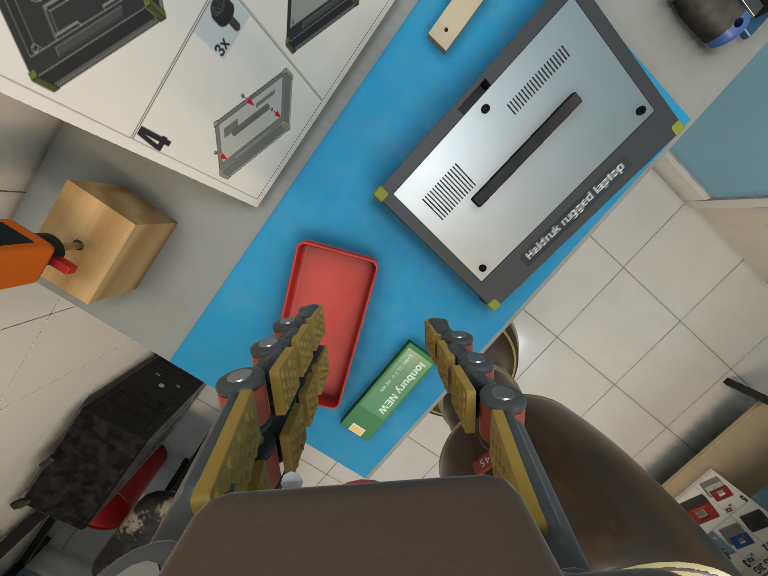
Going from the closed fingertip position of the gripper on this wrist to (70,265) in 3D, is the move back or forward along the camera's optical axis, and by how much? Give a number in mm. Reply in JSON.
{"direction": "forward", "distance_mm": 106}

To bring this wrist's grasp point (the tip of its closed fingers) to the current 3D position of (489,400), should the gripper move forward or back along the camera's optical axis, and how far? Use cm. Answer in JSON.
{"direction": "back", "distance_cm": 6.4}

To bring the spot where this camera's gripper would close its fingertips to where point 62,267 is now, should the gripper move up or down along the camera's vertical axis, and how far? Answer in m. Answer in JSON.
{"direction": "up", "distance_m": 0.052}

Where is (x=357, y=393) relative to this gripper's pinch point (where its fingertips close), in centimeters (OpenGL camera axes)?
(-3.4, -11.9, -27.1)

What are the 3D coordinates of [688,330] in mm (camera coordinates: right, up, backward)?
(1397, -195, -1385)

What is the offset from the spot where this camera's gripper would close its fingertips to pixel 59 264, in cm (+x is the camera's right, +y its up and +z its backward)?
(-28.3, 5.5, -10.2)

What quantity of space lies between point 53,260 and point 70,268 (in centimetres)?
1.4

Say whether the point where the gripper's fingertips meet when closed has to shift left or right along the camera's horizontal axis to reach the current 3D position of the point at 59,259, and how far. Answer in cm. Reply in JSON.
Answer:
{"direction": "left", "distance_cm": 28.5}

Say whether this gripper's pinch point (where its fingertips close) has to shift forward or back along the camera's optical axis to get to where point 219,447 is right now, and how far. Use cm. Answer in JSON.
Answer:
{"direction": "back", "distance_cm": 9.6}

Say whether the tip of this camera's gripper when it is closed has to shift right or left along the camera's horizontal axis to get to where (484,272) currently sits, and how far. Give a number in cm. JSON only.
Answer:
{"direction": "right", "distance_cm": 12.7}

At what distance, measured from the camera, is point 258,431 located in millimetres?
95

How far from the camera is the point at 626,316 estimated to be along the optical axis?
1353mm

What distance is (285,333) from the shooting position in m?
0.14

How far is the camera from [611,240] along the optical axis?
4.156ft

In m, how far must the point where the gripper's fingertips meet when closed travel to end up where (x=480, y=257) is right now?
0.24

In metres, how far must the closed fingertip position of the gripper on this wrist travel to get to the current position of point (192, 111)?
0.26

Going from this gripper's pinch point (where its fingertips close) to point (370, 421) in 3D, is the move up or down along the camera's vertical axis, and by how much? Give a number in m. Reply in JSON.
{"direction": "down", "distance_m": 0.158}

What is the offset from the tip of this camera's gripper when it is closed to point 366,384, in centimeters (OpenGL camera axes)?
(-2.1, -10.5, -26.8)
